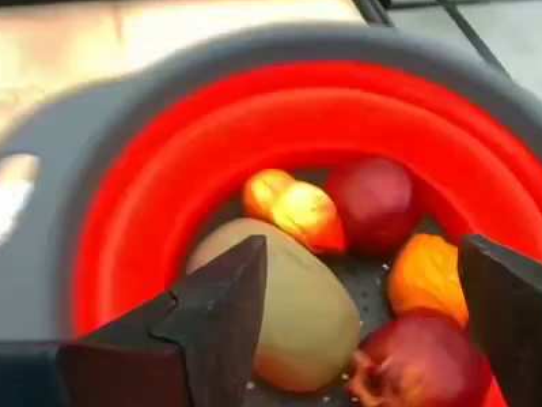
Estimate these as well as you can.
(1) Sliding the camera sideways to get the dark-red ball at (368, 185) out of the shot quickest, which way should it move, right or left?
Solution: Left.
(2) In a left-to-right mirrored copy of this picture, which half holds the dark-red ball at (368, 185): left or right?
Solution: Left.
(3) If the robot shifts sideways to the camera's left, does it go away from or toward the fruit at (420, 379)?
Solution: Away from.
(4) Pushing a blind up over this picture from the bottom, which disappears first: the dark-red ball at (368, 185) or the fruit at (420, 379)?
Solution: The fruit.
